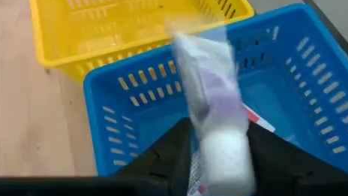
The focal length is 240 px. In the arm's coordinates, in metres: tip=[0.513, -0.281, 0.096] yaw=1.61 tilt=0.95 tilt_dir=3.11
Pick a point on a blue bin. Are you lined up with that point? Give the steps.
Blue bin: at (308, 100)
Spot straight below the gripper: (213, 127)
Offset right in the picture ~ 0.081 m
Offset up in the picture ~ 0.045 m
Picture right, in the arm's axes = (cos(yaw), sin(yaw)) = (cos(1.61), sin(1.61)) = (-0.039, 0.999)
Picture up, in the arm's axes = (-sin(yaw), cos(yaw)) = (-0.999, -0.039)
Move = offset right * picture right + offset up * picture up = 0.081 * (-0.039, 0.999) + 0.045 * (-0.999, -0.039) = (-0.048, 0.079) m
New position = tip + move = (0.513, -0.281) + (-0.048, 0.079) = (0.465, -0.202) m
Length of the move = sqrt((-0.048)**2 + 0.079**2) = 0.092 m
Lined up (within 0.02 m)? 0.092 >= 0.02, so no
